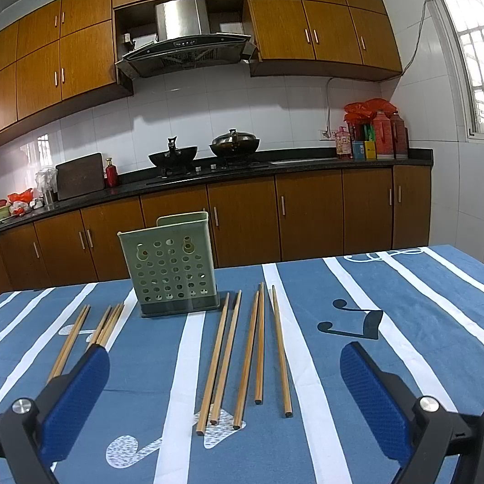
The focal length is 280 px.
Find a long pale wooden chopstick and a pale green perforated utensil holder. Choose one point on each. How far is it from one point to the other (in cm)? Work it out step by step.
Long pale wooden chopstick: at (222, 320), depth ≈ 39.6 cm
Pale green perforated utensil holder: at (170, 261), depth ≈ 40.6 cm
Offset in the image plane ≈ 11.5 cm
Depth offset = 40.6 - 39.6 = 1.0 cm
Total distance = √(offset in the image plane² + depth offset²) = √(11.5² + 1.0²) = 11.5 cm
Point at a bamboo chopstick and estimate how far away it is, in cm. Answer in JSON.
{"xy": [281, 345], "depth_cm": 33.0}
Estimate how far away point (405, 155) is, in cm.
164.7
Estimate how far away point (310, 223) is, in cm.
159.6
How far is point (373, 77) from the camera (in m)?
1.611
